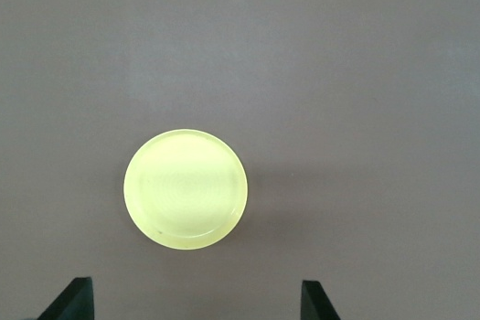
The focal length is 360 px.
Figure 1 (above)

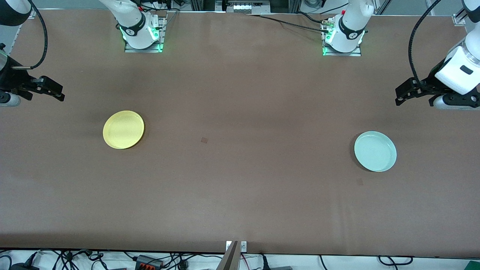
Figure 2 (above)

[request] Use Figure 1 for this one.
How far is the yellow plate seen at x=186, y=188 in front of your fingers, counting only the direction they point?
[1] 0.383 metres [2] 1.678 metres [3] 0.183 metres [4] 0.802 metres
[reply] 1
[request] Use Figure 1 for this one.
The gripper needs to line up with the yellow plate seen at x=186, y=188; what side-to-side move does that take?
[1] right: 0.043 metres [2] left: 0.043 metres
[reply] 2
